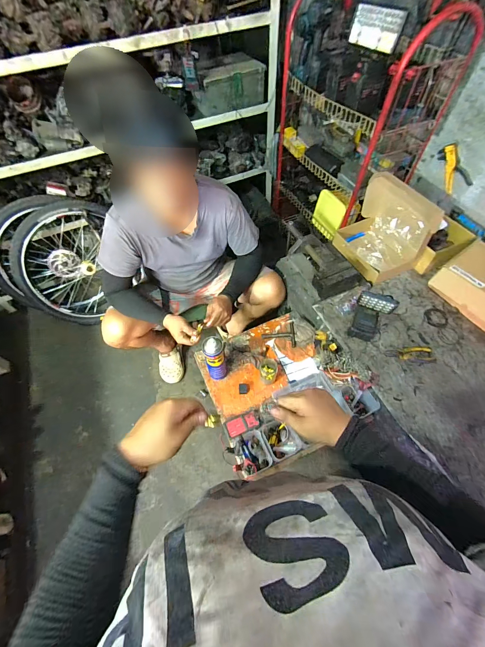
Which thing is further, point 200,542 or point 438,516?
point 438,516

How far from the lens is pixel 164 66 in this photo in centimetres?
143.3

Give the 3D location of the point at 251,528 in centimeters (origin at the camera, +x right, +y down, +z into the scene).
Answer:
(0.8, 17.6, 24.5)

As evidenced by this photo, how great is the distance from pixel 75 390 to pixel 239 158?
5.216 feet

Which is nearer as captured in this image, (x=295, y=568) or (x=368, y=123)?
(x=295, y=568)

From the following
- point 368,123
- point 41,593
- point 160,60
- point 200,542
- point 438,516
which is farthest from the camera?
point 160,60

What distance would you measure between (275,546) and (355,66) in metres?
1.391

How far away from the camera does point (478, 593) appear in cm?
19.9

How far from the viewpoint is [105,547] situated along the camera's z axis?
1.033 ft

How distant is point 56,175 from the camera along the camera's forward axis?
1.579 m

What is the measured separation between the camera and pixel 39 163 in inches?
50.55

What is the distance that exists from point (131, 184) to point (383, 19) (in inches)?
37.82

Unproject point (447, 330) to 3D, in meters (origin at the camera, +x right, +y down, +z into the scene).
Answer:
(0.701, 0.025, 0.976)

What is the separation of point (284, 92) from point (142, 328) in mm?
1299

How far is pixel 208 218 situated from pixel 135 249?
0.268m

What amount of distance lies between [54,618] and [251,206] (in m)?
1.978

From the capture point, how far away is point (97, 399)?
147.4 cm

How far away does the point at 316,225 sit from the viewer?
1545 mm

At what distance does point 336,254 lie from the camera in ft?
3.857

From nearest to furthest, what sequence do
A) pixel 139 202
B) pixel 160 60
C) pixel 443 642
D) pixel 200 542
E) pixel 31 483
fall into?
pixel 443 642 → pixel 200 542 → pixel 139 202 → pixel 31 483 → pixel 160 60

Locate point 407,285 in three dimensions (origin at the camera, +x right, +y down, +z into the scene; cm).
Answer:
(63.4, -14.7, 109.6)

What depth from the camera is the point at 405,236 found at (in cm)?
106.7
